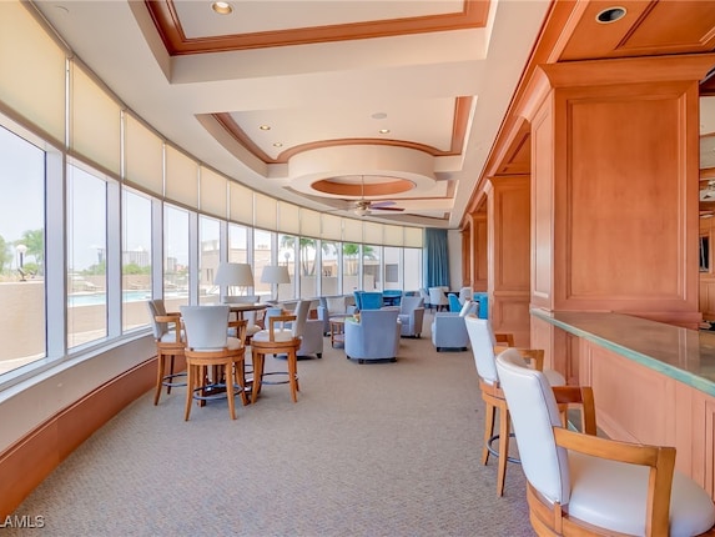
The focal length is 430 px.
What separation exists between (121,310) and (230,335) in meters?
1.16

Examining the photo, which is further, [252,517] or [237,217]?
[237,217]

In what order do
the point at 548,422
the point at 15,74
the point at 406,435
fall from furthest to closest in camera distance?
the point at 406,435, the point at 15,74, the point at 548,422

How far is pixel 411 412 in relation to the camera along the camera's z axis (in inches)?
158

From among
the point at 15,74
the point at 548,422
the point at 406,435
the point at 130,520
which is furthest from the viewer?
the point at 406,435

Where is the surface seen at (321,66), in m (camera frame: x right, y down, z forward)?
(-0.29, -1.64, 3.50)

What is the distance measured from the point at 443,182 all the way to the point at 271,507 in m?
7.18

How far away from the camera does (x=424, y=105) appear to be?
16.0ft

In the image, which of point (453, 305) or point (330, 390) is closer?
point (330, 390)

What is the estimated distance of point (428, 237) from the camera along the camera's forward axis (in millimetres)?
14925

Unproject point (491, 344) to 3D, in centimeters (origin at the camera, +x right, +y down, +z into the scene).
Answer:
(79, 45, 254)

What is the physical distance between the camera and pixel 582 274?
3.09m

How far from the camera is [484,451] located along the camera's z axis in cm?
286

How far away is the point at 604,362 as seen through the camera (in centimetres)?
289

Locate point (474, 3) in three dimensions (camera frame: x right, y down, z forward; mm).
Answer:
(831, -1878, 3050)

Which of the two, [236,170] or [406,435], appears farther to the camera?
[236,170]

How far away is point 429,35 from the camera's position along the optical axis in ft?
11.1

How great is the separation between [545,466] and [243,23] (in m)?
3.49

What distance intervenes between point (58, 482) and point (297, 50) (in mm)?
3515

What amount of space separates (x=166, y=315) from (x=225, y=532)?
9.11ft

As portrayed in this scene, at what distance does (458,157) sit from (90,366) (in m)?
5.70

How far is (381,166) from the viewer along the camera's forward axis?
634cm

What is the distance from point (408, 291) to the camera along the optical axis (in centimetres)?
1453
